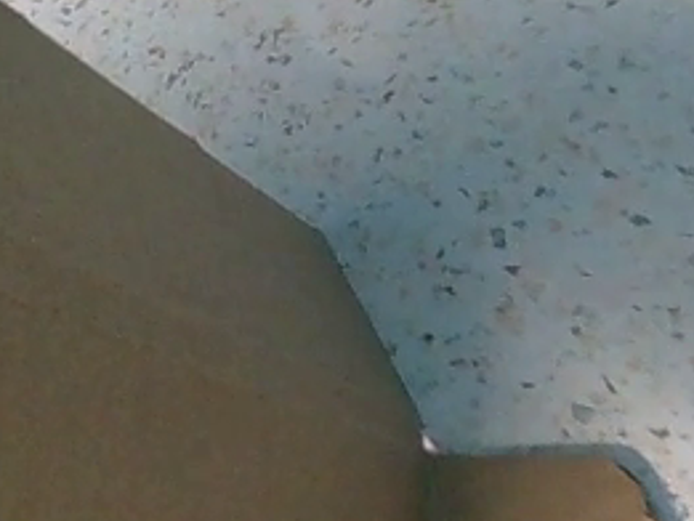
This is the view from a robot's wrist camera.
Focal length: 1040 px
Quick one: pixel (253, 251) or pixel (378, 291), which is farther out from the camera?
Pixel (378, 291).
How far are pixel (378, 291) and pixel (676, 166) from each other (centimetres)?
6.5 cm.
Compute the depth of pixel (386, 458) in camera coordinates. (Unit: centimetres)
19.3 cm.
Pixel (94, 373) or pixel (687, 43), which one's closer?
Pixel (94, 373).
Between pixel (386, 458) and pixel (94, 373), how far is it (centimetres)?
8.6 cm.
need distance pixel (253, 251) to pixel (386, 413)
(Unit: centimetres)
4.3 cm.
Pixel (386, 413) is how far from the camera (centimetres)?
20.1 cm.
